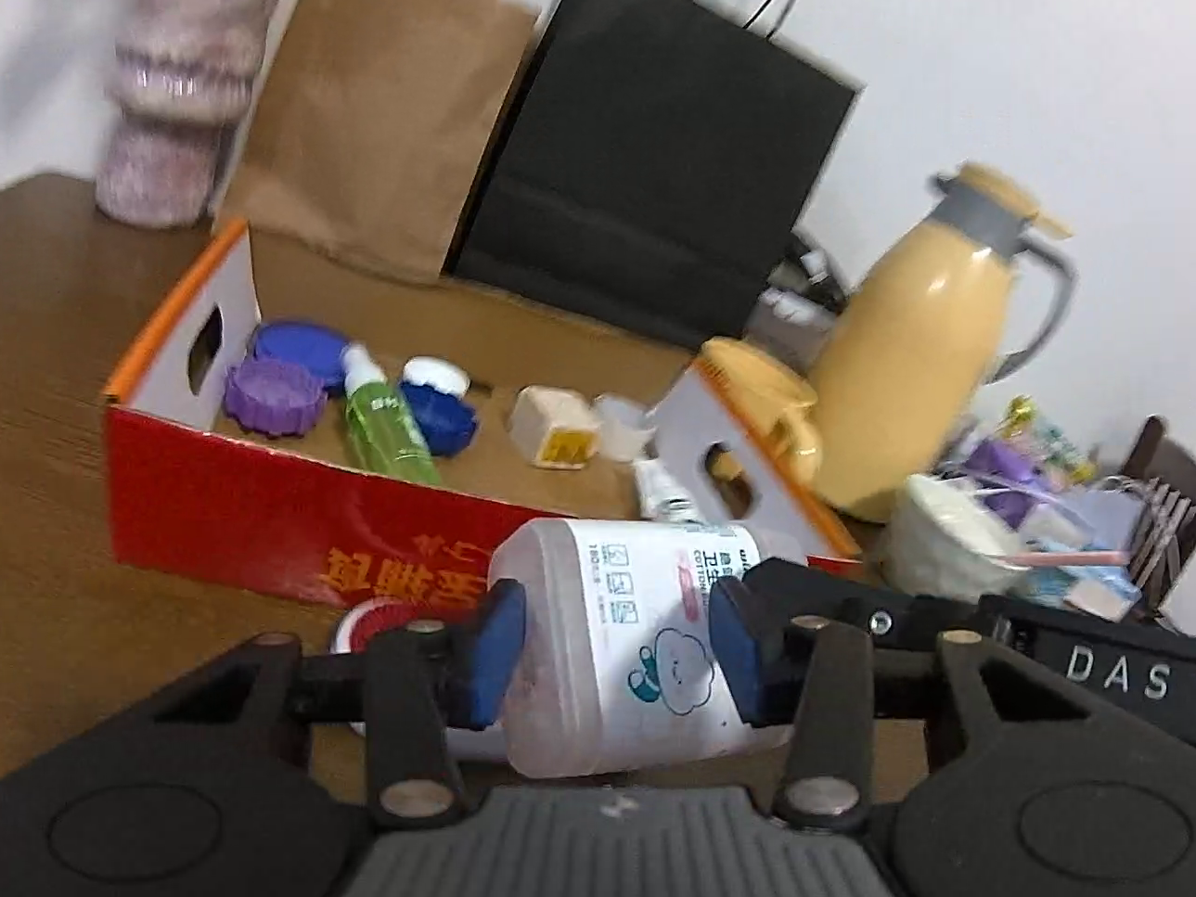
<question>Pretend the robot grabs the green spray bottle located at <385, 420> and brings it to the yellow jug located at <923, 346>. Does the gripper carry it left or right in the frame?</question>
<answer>right</answer>
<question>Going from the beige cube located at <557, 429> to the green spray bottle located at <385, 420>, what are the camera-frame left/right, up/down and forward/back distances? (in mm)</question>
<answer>left 74; up 5; back 85</answer>
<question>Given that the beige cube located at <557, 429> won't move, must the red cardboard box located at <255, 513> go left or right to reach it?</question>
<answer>right</answer>
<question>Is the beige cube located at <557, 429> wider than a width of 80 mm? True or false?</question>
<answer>false</answer>
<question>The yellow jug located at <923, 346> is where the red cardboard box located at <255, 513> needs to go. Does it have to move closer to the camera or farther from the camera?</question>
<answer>farther</answer>
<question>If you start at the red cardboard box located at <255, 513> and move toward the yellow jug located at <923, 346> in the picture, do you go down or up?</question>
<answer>up</answer>
